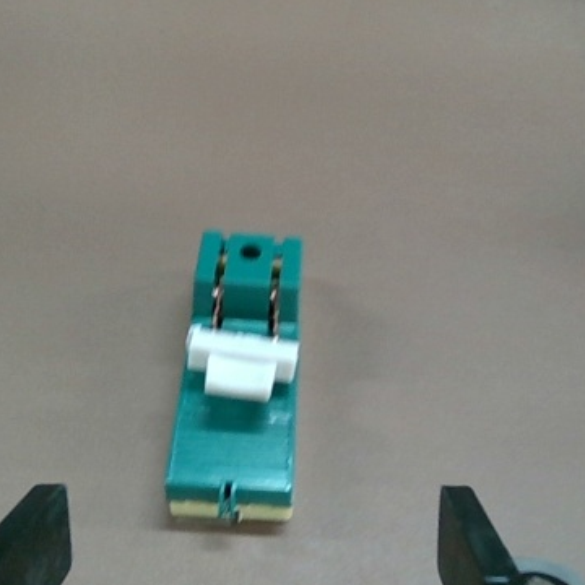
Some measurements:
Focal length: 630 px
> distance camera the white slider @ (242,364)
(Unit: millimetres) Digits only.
217
